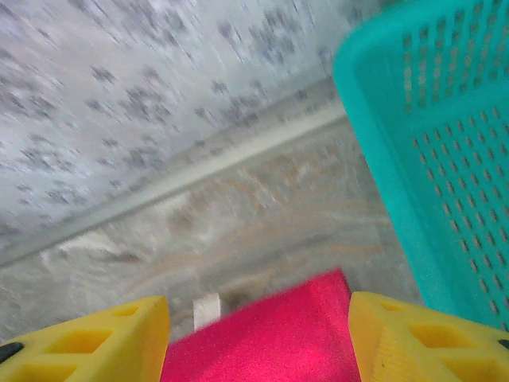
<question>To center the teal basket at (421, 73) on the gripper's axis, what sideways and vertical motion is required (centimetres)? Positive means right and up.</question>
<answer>[12.1, 5.4]</answer>
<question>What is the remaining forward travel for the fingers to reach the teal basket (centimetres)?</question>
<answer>17.1</answer>
